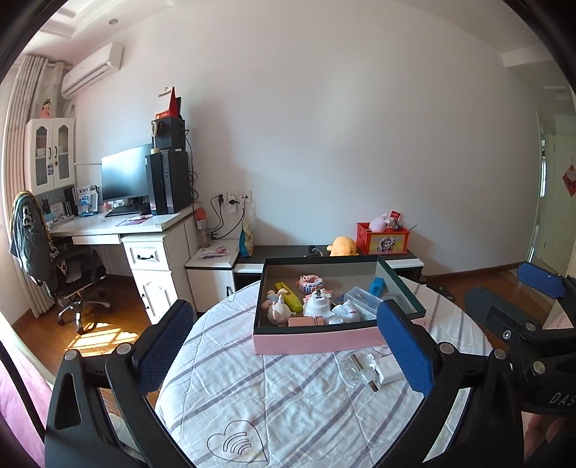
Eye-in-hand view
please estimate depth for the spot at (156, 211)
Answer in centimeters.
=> around 114.1 centimeters
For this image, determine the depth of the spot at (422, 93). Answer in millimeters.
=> around 1169 millimeters
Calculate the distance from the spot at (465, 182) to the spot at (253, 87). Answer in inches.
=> around 71.7 inches
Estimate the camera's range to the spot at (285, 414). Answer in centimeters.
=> around 20.5 centimeters
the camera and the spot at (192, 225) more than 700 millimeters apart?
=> yes
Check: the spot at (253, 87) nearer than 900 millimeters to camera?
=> no
